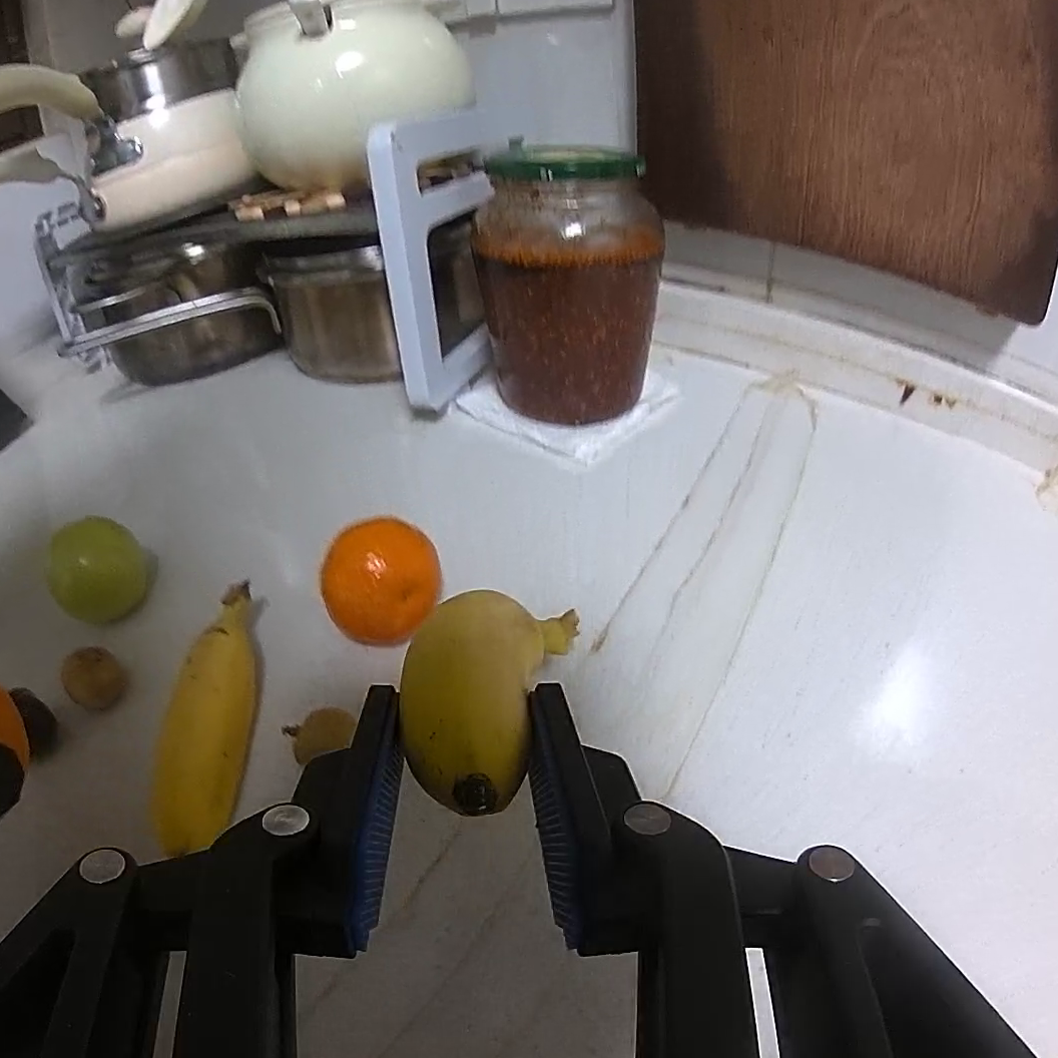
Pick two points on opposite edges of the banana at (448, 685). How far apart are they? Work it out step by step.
Physical size ≈ 2.5 cm
Endpoints: (402, 669), (527, 715)
Size in pixels = √((527 - 402)² + (715 - 669)²) = 133 px
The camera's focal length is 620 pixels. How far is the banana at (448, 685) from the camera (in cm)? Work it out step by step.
Depth = focal length · physical size / size in pixels = 620 · 2.5 / 133 = 11.7 cm
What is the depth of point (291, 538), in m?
0.29
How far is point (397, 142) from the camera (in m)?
0.24
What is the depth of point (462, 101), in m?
0.31
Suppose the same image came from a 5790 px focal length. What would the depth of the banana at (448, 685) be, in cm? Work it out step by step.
Depth = focal length · physical size / size in pixels = 5790 · 2.5 / 133 = 108.8 cm
